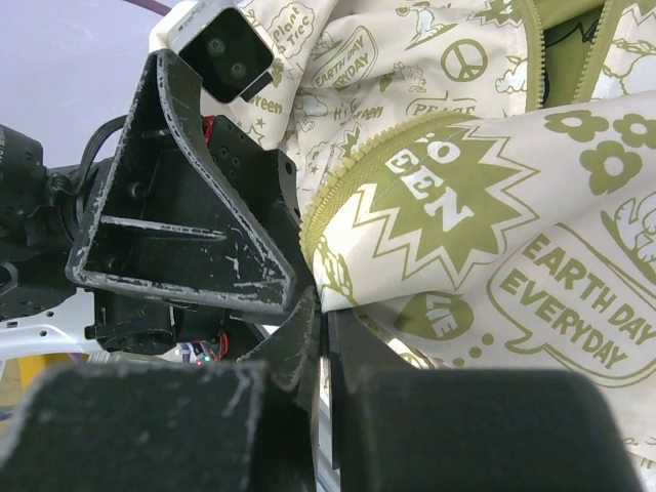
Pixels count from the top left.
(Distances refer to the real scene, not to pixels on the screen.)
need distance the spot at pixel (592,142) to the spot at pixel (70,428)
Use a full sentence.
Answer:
The segment joining the spot at pixel (592,142) and the spot at pixel (70,428) has a length of 12.8 cm.
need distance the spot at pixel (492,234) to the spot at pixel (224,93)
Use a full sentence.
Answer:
The segment joining the spot at pixel (492,234) and the spot at pixel (224,93) has a length of 18.1 cm.
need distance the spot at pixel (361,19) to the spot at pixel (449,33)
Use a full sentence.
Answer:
The segment joining the spot at pixel (361,19) and the spot at pixel (449,33) has a length of 7.5 cm.
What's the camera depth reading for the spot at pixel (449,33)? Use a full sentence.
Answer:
By my estimate, the spot at pixel (449,33) is 27.4 cm from the camera.
